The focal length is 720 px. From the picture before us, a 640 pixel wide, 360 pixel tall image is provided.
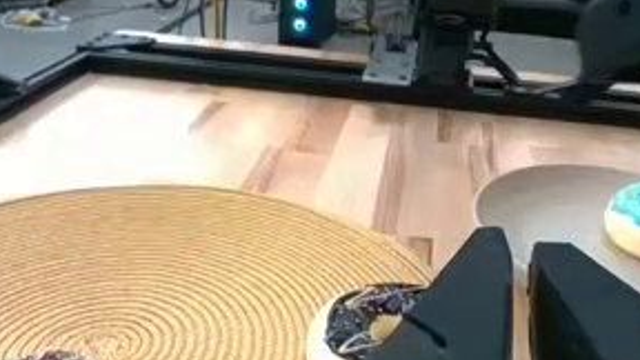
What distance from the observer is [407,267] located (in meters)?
0.482

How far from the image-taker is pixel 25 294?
0.447 metres

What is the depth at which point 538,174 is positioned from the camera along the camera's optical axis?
1.878ft

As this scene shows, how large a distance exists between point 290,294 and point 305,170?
22.0 centimetres

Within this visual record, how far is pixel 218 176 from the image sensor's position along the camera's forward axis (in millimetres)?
639

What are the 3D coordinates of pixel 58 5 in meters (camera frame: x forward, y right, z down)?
(4.538, -1.501, -1.035)

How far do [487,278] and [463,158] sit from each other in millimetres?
616

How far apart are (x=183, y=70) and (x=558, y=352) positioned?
851 mm

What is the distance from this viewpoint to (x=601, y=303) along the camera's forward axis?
0.076 metres

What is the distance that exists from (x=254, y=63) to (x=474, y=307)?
86.4 centimetres

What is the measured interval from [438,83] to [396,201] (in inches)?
11.42

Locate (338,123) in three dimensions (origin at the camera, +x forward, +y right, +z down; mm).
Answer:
(768, 23, -60)

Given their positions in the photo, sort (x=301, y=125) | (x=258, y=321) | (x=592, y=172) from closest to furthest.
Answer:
(x=258, y=321) < (x=592, y=172) < (x=301, y=125)

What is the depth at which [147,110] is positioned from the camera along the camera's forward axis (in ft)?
2.587

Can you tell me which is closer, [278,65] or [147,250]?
[147,250]

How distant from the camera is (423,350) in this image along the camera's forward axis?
0.069 meters

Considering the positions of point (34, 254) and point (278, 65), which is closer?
point (34, 254)

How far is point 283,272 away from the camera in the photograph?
0.473 meters

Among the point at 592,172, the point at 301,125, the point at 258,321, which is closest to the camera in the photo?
the point at 258,321

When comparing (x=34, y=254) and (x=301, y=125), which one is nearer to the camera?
(x=34, y=254)

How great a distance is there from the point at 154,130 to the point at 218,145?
0.242 feet

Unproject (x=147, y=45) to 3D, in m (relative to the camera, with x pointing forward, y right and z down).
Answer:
(0.964, -0.213, -0.172)

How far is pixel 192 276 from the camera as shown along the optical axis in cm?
46.9
